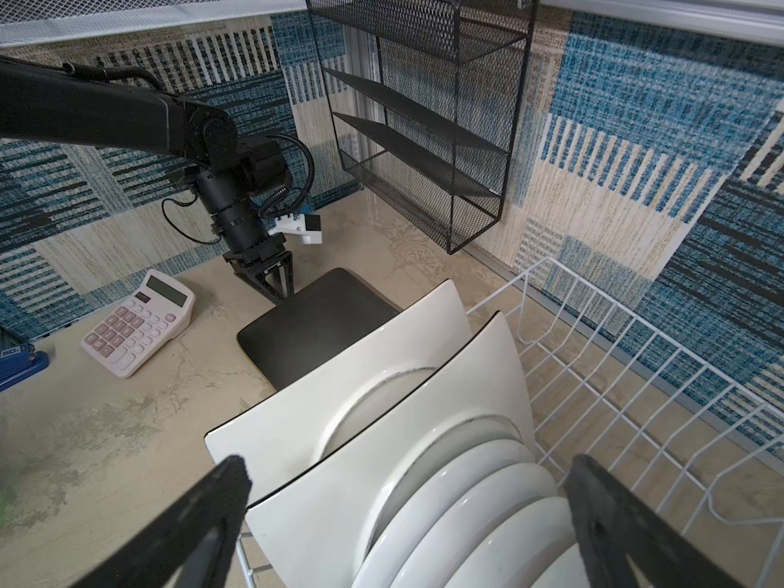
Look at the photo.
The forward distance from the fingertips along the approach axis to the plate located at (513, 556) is forty-eight millimetres.
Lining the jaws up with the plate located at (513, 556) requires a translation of sixty-five millimetres to the right and one hundred thirty-six millimetres down.
